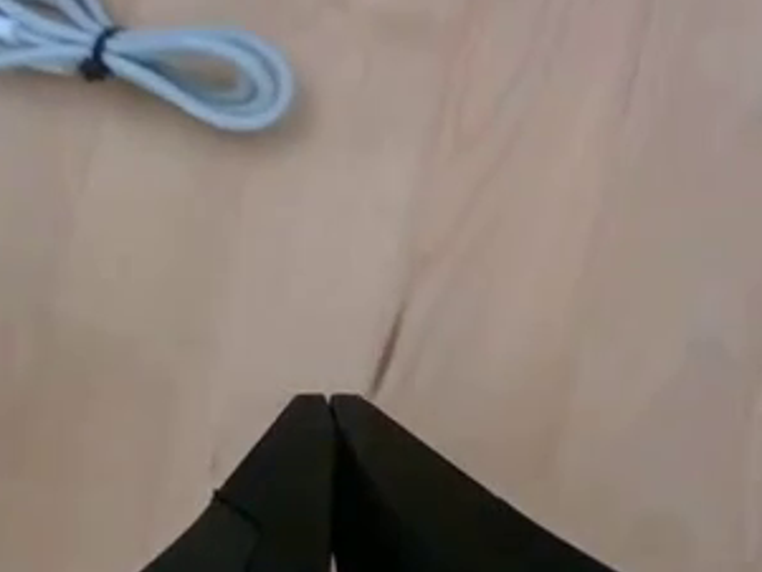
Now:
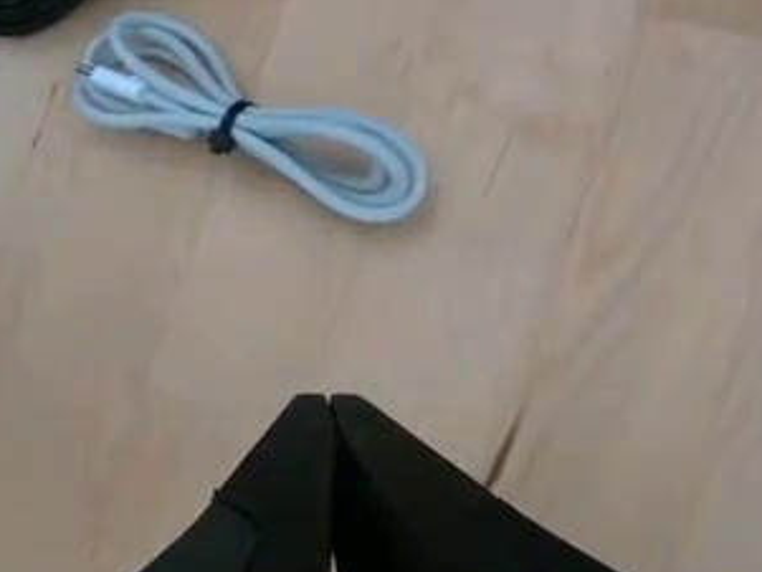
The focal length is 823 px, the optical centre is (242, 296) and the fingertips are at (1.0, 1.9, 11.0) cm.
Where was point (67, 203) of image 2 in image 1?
out of view
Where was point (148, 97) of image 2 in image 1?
[21, 35]
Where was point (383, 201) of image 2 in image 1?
[254, 110]
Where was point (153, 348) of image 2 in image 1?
[53, 282]
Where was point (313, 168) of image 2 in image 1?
[187, 86]
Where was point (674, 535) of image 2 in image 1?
[553, 415]
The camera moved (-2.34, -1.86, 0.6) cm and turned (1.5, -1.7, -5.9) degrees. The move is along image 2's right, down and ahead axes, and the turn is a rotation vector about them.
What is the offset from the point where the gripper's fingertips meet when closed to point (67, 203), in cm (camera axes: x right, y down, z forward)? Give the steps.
Match in image 1: out of view, so can't triangulate
Depth by eye ≈ 26.7 cm
Right of the camera = (x − centre x) × depth ÷ focal length = (67 − 242) × 26.7 ÷ 823 = -5.7 cm
Down from the camera = (y − centre y) × depth ÷ focal length = (203 − 296) × 26.7 ÷ 823 = -3.0 cm
Offset = (right, down, depth) − fingertips = (-5.7, -3.0, 26.7) − (1.0, 1.9, 11.0) = (-6.7, -4.9, 15.7) cm
If I closed now, would that point be between the fingertips? no
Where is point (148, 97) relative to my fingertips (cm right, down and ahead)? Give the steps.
Match in image 1: (21, 35)
Lens distortion: small
With the camera's turn undone = (21, 35) rotated by (-1.5, 1.7, 5.9) degrees = (75, 41)
Shift in x = 75 − 148 = -73 px
Pixels from centre = 75 − 242 = -167 px
Depth = (focal length × move right − pixels from centre × move ahead) ÷ shift = (823 × (-2.34) − (-167) × 0.6) ÷ (-73) = (-1925.82 − (-100.2)) ÷ (-73) = -1825.62 ÷ (-73) = 25.0 cm
Right of the camera = (x − centre x) × depth ÷ focal length = (148 − 242) × 25.0 ÷ 823 = -2.9 cm
Down from the camera = (y − centre y) × depth ÷ focal length = (97 − 296) × 25.0 ÷ 823 = -6.0 cm
Offset = (right, down, depth) − fingertips = (-2.9, -6.0, 25.0) − (1.0, 1.9, 11.0) = (-3.9, -7.9, 14.0) cm
If I closed now, would that point be between the fingertips? no
